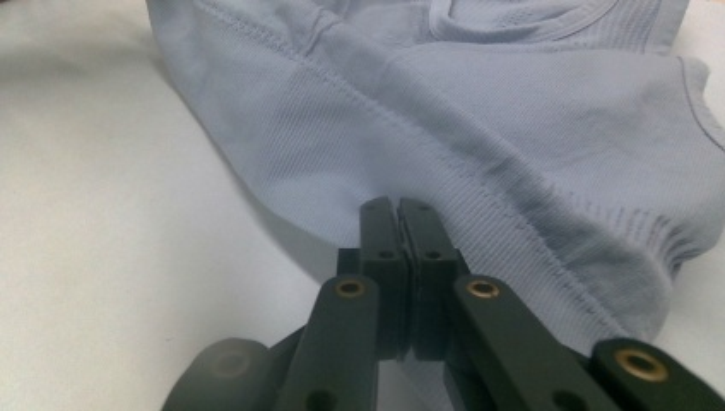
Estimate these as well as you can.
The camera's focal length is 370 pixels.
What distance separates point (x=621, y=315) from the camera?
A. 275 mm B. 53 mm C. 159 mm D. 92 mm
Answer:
D
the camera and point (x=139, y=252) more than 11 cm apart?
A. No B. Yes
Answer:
B
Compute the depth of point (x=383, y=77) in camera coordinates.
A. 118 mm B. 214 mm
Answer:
A
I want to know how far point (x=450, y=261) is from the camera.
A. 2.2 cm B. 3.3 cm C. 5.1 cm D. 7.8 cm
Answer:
D
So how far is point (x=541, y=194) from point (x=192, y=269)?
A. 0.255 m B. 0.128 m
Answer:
B
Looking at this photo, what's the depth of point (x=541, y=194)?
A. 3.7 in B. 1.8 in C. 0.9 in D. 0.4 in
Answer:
A
